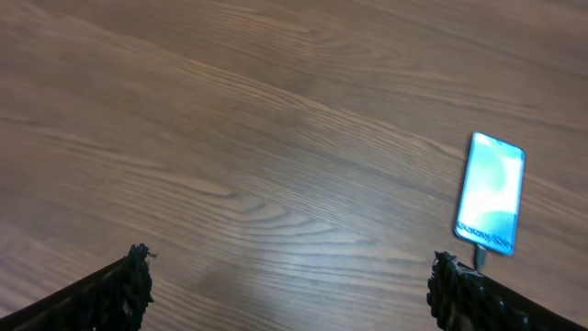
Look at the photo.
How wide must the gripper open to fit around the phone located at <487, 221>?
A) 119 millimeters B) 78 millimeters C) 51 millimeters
B
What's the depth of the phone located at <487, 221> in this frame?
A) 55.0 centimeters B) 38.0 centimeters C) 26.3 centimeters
B
